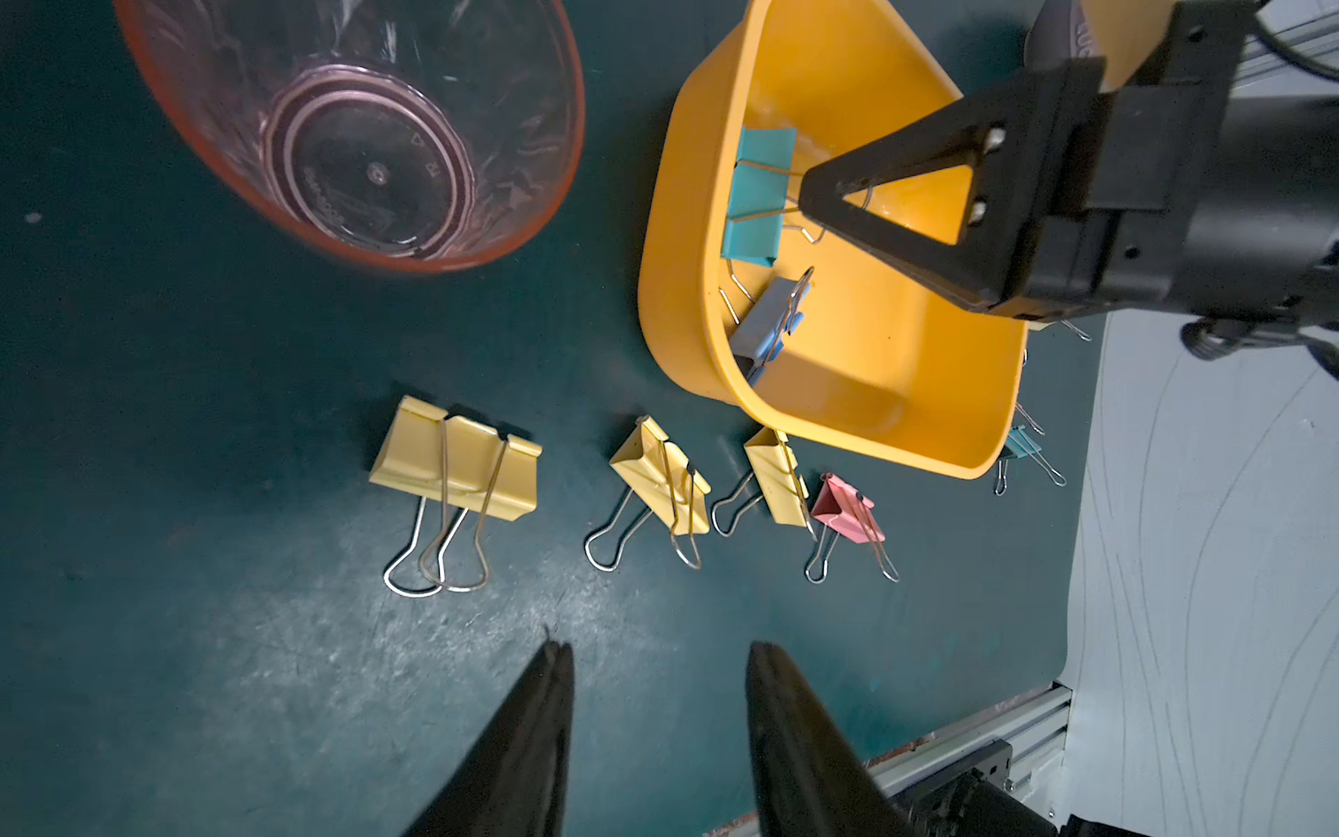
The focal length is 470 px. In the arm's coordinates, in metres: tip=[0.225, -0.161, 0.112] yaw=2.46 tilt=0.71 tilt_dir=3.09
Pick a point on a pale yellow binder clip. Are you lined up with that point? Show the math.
Pale yellow binder clip: pixel (434, 443)
Going straight down, the gripper lands at: (507, 525)
Error right in the image ≈ -0.026 m
Error up in the image ≈ 0.034 m
Image right, in the arm's axes = (cos(yaw), sin(yaw)) = (cos(2.46), sin(2.46)) = (-0.777, 0.630)
Image up, in the arm's axes = (-sin(yaw), cos(yaw)) = (-0.630, -0.777)
Move = error right * image right + error up * image up = -0.026 * (-0.777, 0.630) + 0.034 * (-0.630, -0.777) = (-0.001, -0.043) m
Target = tip + move = (0.225, -0.161) + (-0.001, -0.043) = (0.224, -0.204) m
Length of the move = sqrt((-0.001)^2 + (-0.043)^2) = 0.043 m
Lined up (within 0.02 m)? 0.043 >= 0.02, so no
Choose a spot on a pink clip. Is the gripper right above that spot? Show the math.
Pink clip: pixel (839, 507)
Going straight down, the gripper lands at: (507, 525)
Error right in the image ≈ 0.191 m
Error up in the image ≈ -0.021 m, ignoring height (the point only appears above the landing spot because of the viewpoint)
Image right, in the arm's axes = (cos(yaw), sin(yaw)) = (cos(2.46), sin(2.46)) = (-0.777, 0.630)
Image up, in the arm's axes = (-sin(yaw), cos(yaw)) = (-0.630, -0.777)
Move = error right * image right + error up * image up = 0.191 * (-0.777, 0.630) + (-0.021) * (-0.630, -0.777) = (-0.135, 0.137) m
Target = tip + move = (0.225, -0.161) + (-0.135, 0.137) = (0.090, -0.024) m
Length of the move = sqrt((-0.135)^2 + 0.137^2) = 0.192 m
Lined up (within 0.02 m)? 0.192 >= 0.02, so no
